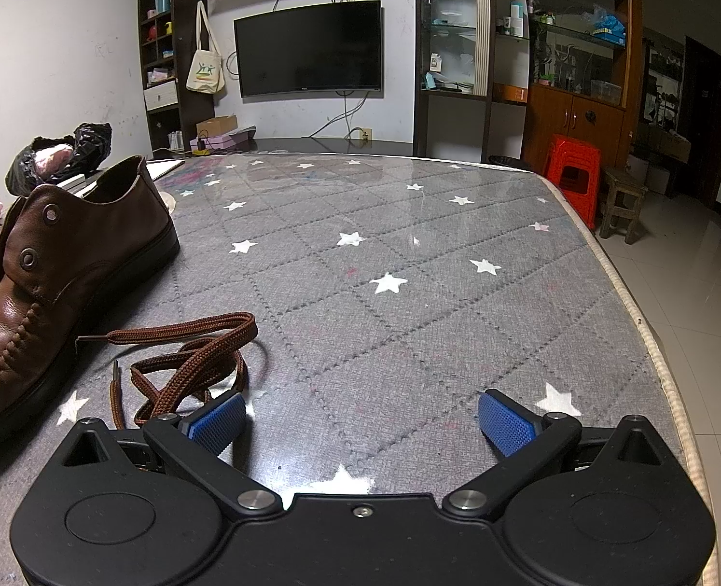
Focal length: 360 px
line length pixel (450, 546) to pixel (636, 95) (inches)	102.3
pixel (424, 118)-pixel (97, 364) closer to camera	pixel (97, 364)
pixel (121, 401) depth (inches)	5.1
farther-by pixel (202, 427) vs pixel (450, 546) (inches)	1.8
farther from camera (pixel (636, 95) vs pixel (283, 103))	pixel (283, 103)
